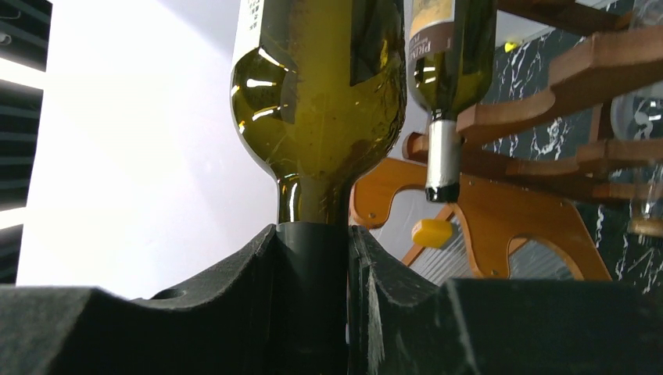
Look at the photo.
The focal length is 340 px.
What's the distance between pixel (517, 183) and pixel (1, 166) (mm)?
The distance of pixel (517, 183) from pixel (1, 166) is about 2890 mm.
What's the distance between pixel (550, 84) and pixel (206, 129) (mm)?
The distance of pixel (550, 84) from pixel (206, 129) is about 711 mm.
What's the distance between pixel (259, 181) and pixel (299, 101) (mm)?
The distance of pixel (259, 181) from pixel (299, 101) is about 685 mm.
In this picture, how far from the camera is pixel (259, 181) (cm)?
The camera sees pixel (259, 181) at a depth of 78.0 cm.
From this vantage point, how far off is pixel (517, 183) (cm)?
Measured from the camera, pixel (517, 183) is 38.1 cm away.
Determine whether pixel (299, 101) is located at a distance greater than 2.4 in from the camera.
yes
